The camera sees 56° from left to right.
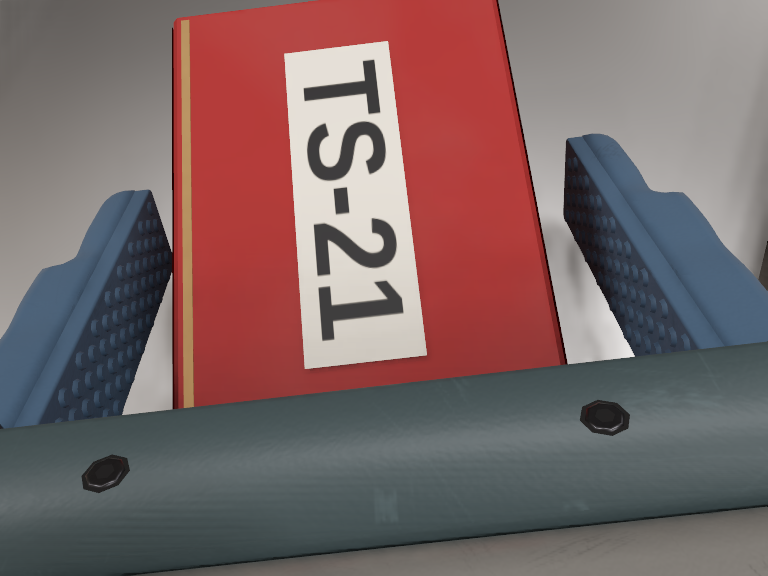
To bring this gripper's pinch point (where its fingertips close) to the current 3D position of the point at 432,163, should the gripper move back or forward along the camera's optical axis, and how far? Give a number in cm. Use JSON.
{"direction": "back", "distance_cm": 3.4}

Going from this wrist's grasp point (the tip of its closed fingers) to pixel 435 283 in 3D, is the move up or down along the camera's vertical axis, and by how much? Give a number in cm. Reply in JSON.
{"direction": "down", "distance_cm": 1.9}

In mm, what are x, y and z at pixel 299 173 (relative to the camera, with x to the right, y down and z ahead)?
(-15, -21, 129)

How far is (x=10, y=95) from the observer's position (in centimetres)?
20.7

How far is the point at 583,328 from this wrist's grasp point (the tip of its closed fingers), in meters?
0.062

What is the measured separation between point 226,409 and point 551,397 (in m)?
0.035

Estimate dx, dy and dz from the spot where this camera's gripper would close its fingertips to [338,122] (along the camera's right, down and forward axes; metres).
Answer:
(-0.003, -0.011, -0.031)

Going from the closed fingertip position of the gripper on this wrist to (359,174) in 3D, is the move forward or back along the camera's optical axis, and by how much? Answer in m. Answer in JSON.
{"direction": "back", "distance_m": 0.035}

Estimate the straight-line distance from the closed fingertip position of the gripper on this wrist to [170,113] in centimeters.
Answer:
7.4

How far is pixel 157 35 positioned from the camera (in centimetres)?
21.1

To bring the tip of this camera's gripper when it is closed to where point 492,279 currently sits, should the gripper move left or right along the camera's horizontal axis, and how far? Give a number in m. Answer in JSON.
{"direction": "right", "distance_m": 0.023}

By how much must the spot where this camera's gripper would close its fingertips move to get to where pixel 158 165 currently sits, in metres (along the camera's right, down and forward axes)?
(-0.057, -0.014, 0.034)

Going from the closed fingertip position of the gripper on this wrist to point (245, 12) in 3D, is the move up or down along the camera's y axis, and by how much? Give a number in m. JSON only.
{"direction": "up", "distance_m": 0.035}

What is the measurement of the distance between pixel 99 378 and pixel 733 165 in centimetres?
16.0

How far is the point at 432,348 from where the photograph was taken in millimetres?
117

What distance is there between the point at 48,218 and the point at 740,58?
0.193 m

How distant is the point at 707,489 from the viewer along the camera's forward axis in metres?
0.063

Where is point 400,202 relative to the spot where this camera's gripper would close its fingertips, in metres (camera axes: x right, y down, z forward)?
(0.008, 0.004, -0.037)

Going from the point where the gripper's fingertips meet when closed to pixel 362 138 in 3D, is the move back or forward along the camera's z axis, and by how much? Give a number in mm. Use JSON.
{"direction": "back", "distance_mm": 32}

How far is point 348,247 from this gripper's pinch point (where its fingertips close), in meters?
0.041
